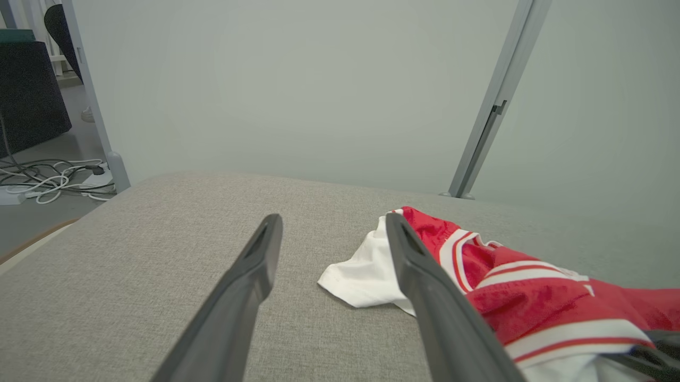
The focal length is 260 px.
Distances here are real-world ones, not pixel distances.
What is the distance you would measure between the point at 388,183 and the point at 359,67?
31.2 centimetres

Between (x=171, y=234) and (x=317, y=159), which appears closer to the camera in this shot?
(x=171, y=234)

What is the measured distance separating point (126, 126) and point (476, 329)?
35.78 inches

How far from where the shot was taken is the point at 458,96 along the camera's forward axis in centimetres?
62.2

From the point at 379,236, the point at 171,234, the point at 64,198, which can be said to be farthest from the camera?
the point at 64,198

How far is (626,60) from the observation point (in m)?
0.559

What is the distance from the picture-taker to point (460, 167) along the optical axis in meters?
0.721

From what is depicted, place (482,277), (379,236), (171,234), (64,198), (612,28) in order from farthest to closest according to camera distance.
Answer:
(64,198) > (612,28) > (171,234) > (379,236) > (482,277)

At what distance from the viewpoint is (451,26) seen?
548 millimetres

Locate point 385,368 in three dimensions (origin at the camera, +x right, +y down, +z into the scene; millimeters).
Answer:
(33, 118, 184)

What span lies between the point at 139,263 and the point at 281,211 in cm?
15.7

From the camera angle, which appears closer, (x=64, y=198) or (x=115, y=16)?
(x=115, y=16)

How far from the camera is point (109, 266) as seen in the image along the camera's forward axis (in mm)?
237

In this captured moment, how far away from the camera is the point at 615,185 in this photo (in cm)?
71.5

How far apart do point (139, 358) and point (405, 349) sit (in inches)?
7.42

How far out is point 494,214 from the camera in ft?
1.335

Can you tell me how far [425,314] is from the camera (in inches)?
2.72

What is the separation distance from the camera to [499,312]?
0.560 ft

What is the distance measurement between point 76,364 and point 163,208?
0.198 metres

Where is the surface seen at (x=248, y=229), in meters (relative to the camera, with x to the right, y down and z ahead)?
(-0.104, 0.031, 0.298)

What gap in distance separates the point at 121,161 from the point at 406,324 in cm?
90.3

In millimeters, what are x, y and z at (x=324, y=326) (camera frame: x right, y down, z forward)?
(-12, 98, 206)

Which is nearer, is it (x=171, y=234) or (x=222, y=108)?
(x=171, y=234)
